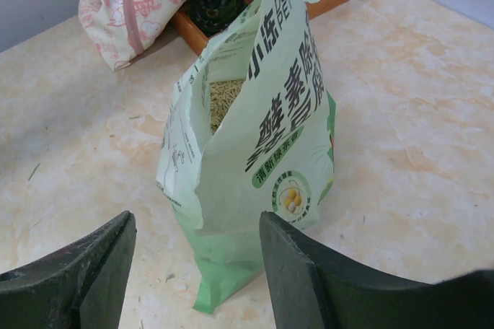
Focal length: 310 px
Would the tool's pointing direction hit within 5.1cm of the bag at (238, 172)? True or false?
true
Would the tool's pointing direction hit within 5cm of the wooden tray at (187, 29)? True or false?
false
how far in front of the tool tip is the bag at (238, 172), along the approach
The bag at (238, 172): 4.9cm.
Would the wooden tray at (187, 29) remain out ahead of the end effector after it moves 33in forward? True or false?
false
